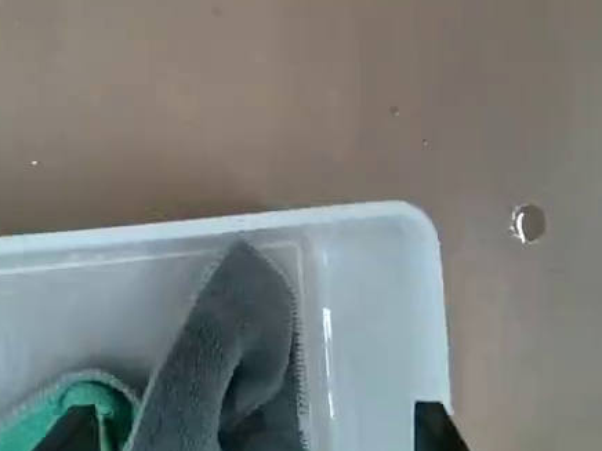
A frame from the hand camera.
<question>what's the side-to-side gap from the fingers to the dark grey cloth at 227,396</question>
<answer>Approximately 1.7 cm to the left.</answer>
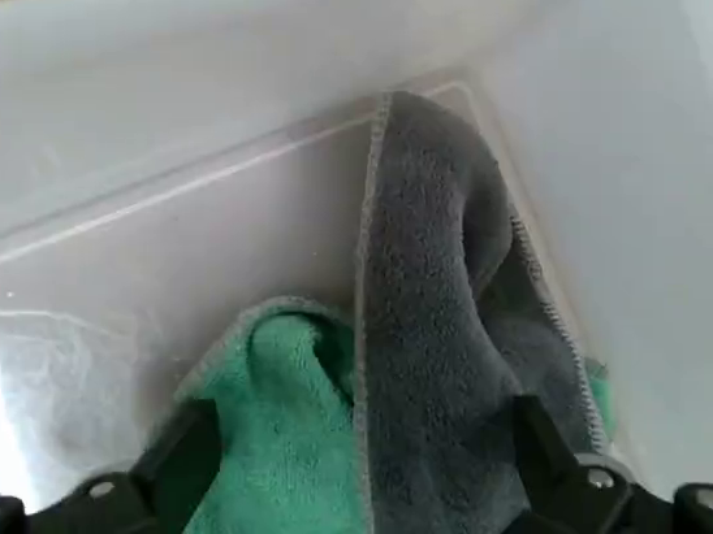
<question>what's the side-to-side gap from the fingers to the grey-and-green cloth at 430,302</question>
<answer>Approximately 1.7 cm to the right.</answer>
